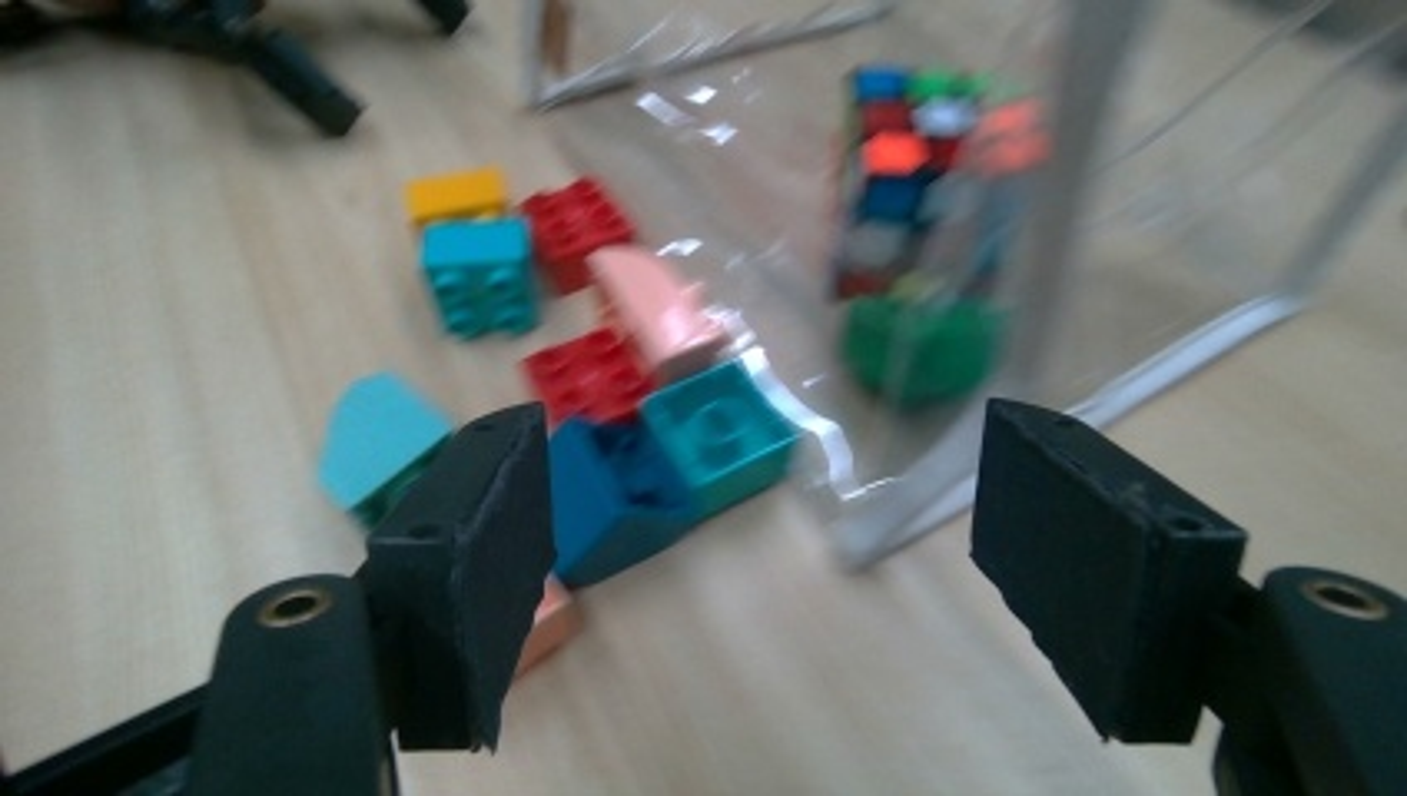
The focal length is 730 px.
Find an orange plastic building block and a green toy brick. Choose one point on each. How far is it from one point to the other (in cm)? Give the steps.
Orange plastic building block: pixel (466, 194), depth ≈ 23.2 cm
Green toy brick: pixel (725, 439), depth ≈ 19.2 cm
Offset in the image plane ≈ 11.2 cm
Depth offset = 23.2 − 19.2 = 4.0 cm
Total distance = √(offset in the image plane² + depth offset²) = √(11.2² + 4.0²) = 11.9 cm
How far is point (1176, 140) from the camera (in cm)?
32.4
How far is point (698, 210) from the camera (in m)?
0.281
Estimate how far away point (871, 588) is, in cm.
19.2
